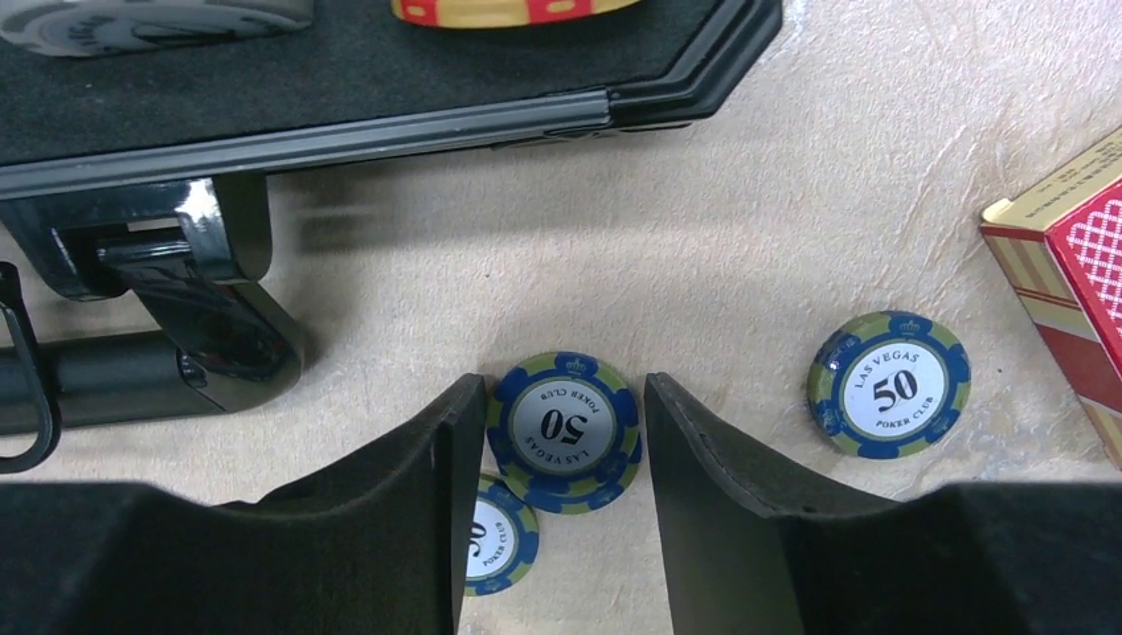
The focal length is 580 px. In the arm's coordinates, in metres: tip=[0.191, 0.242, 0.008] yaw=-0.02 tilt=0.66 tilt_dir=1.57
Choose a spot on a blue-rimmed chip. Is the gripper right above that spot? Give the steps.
Blue-rimmed chip: pixel (889, 369)
Going straight down, the gripper lands at: (565, 385)
Offset right in the picture: about 0.083 m
Offset up in the picture: about 0.006 m
Picture right, in the arm's axes = (cos(yaw), sin(yaw)) = (cos(-0.02), sin(-0.02)) = (1.000, -0.020)
Picture up, in the arm's axes = (-sin(yaw), cos(yaw)) = (0.020, 1.000)
Move = offset right * picture right + offset up * picture up = 0.083 * (1.000, -0.020) + 0.006 * (0.020, 1.000) = (0.083, 0.004) m
New position = tip + move = (0.191, 0.242) + (0.083, 0.004) = (0.274, 0.246) m
Length of the move = sqrt(0.083^2 + 0.004^2) = 0.083 m
Lined up (within 0.02 m)? 0.083 >= 0.02, so no
